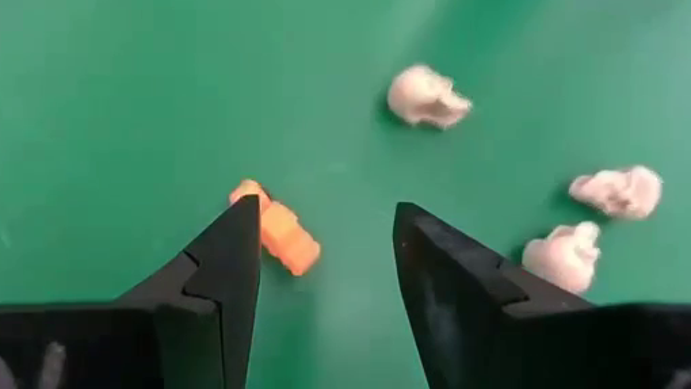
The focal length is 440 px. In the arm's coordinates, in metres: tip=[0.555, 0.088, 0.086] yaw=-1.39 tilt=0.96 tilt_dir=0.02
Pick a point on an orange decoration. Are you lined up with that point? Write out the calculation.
Orange decoration: pixel (282, 233)
Going straight down, the gripper lands at: (288, 271)
Gap right in the picture ≈ -0.003 m
Gap up in the picture ≈ 0.012 m
Picture right, in the arm's axes = (cos(yaw), sin(yaw)) = (cos(-1.39), sin(-1.39)) = (0.180, -0.984)
Picture up, in the arm's axes = (-sin(yaw), cos(yaw)) = (0.984, 0.180)
Move = gap right × picture right + gap up × picture up = -0.003 × (0.180, -0.984) + 0.012 × (0.984, 0.180) = (0.011, 0.005) m
New position = tip + move = (0.555, 0.088) + (0.011, 0.005) = (0.566, 0.093) m
Length of the move = √(0.011² + 0.005²) = 0.012 m
Lined up (within 0.02 m)? 0.012 < 0.02, so yes
